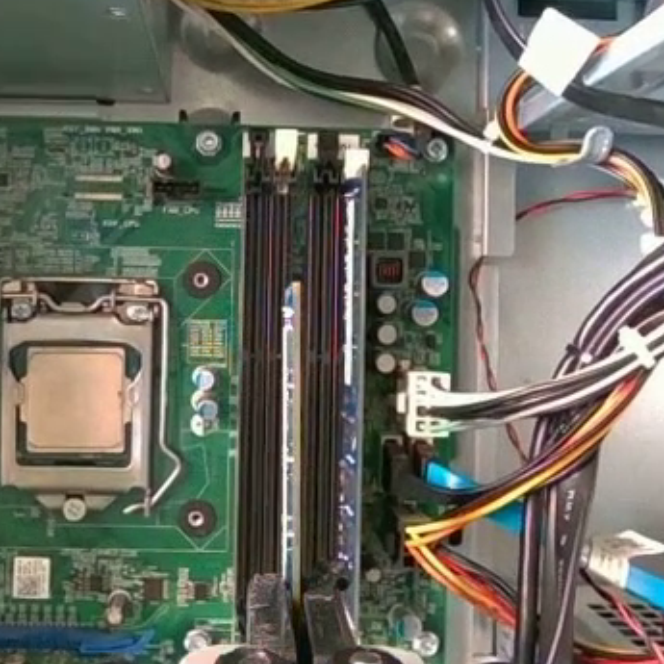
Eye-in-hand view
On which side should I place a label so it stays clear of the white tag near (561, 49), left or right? left
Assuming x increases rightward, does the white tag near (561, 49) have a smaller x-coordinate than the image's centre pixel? no
